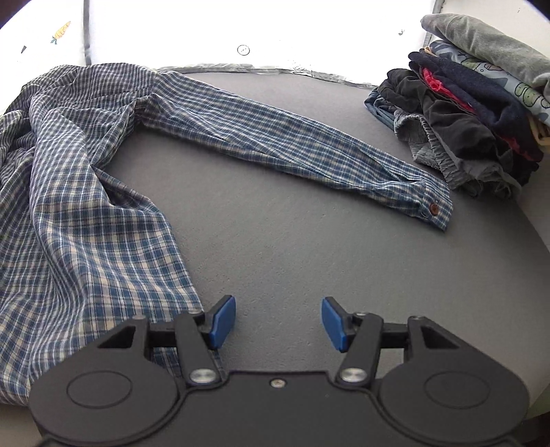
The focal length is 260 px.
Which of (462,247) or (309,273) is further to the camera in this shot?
(462,247)

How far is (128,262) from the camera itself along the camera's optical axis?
160 mm

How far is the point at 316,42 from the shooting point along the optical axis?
484mm

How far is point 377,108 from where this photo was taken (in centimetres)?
45.1

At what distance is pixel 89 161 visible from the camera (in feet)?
0.598

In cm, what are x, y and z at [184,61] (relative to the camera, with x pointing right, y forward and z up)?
(-21.6, 44.4, 39.6)

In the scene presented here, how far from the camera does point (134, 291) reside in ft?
0.458

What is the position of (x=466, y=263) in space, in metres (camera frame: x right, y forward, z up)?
(0.205, 0.232, -0.026)

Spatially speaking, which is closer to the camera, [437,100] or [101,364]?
[101,364]

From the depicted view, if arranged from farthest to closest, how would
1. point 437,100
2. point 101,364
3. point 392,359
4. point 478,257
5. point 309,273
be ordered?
point 437,100 → point 478,257 → point 309,273 → point 392,359 → point 101,364

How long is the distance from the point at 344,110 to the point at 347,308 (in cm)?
39.8

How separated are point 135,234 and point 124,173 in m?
0.114

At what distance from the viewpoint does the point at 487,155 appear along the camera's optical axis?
0.829 feet

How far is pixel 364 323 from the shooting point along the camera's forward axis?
86mm

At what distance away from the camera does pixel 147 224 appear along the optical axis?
18.0 cm

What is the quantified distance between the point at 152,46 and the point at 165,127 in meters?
0.322

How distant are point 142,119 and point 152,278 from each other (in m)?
0.235

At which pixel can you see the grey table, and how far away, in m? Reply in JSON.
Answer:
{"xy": [275, 248], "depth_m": 0.206}
